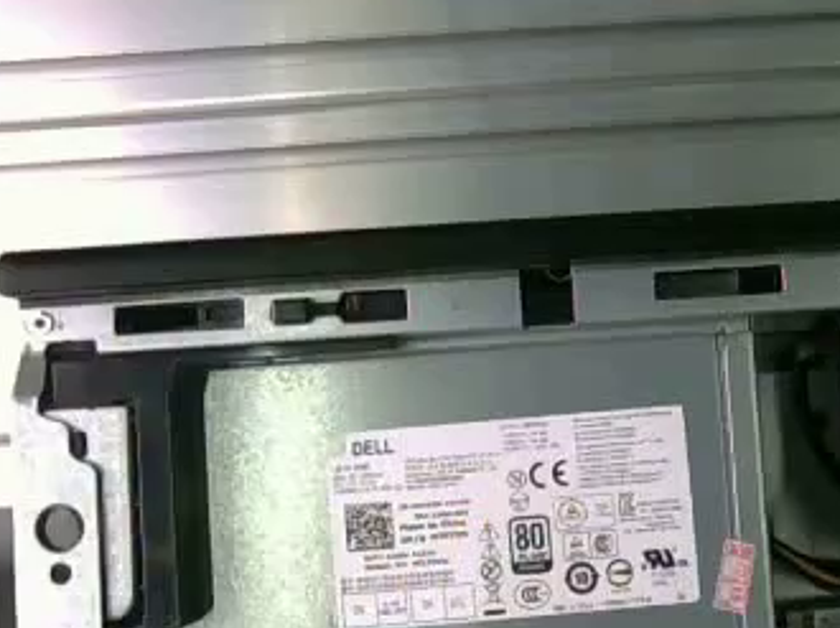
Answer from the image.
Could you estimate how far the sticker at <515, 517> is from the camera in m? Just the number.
0.216

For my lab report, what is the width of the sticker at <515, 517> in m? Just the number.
0.042

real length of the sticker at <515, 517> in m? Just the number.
0.077

